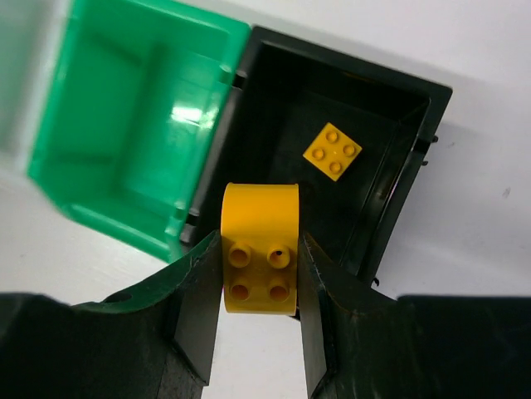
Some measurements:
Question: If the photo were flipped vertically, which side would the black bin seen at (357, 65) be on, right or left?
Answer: right

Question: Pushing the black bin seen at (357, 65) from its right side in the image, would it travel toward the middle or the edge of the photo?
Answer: the middle

